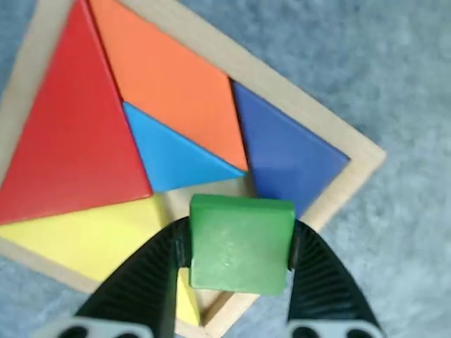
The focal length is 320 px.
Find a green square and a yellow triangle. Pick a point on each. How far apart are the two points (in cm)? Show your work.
Green square: pixel (242, 243), depth: about 11.0 cm
Yellow triangle: pixel (91, 240), depth: about 12.8 cm
Gap across the image: about 6.0 cm
Depth gap = 12.8 - 11.0 = 1.8 cm
Straight-line distance = sqrt(gap across the image^2 + depth gap^2) = sqrt(6.0^2 + 1.8^2) = 6.3 cm
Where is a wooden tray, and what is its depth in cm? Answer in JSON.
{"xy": [353, 158], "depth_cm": 11.5}
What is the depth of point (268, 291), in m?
0.116
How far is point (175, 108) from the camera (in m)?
0.107
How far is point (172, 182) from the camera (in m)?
0.117
